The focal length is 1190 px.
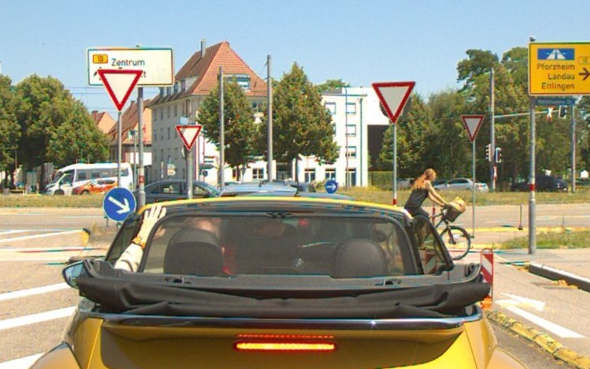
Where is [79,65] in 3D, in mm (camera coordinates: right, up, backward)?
(-4592, 2419, -25283)

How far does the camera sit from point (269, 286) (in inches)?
149

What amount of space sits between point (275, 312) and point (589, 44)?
23342mm

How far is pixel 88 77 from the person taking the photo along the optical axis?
81.7ft

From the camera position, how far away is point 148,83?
25.5 metres

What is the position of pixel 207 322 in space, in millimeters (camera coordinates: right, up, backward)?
(-254, -380, -3451)

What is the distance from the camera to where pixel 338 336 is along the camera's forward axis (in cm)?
343

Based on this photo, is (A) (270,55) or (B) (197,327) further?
(A) (270,55)

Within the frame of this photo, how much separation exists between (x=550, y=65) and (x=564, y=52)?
397 mm

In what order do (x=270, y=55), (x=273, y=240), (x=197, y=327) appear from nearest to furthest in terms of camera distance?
(x=197, y=327) < (x=273, y=240) < (x=270, y=55)

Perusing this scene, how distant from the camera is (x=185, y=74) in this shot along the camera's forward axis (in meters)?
26.0

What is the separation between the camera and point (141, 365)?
342cm

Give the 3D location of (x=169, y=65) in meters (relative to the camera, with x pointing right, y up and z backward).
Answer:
(-2.69, 2.44, -25.51)

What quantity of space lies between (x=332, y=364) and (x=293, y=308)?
0.21 m

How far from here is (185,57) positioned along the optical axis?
83.8 ft

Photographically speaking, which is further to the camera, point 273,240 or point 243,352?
point 273,240

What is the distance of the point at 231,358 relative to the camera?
3.43m

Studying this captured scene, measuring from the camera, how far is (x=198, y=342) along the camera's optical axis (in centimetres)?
345

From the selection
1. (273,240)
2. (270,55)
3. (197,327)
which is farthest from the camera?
(270,55)

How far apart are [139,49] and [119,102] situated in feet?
14.4

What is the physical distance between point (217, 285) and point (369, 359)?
1.88 ft

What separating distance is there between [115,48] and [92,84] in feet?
2.92
